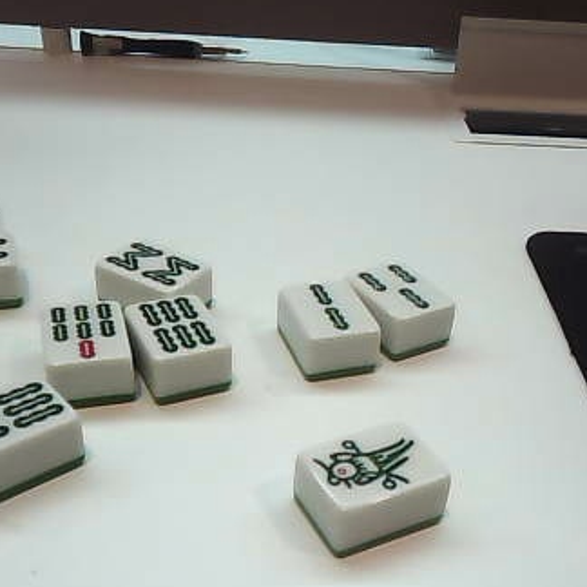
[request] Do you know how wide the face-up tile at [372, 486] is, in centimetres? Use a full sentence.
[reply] The breadth of the face-up tile at [372, 486] is about 4.9 centimetres.
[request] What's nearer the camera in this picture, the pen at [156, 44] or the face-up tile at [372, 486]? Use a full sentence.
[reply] For the pen at [156, 44] versus the face-up tile at [372, 486], closer to the camera is the face-up tile.
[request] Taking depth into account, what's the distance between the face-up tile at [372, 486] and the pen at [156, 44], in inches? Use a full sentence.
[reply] The actual distance between the face-up tile at [372, 486] and the pen at [156, 44] is close to 21.8 inches.
